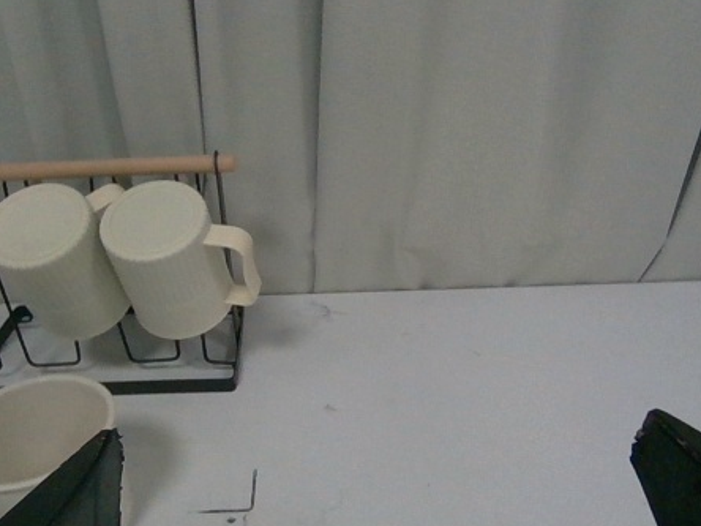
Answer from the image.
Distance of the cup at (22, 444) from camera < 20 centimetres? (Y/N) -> N.
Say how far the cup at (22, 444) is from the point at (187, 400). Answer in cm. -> 13.9
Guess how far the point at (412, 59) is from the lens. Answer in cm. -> 50.3
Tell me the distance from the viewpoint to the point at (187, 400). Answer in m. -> 0.493
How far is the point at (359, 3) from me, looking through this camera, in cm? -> 47.6
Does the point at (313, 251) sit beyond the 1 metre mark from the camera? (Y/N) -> N.
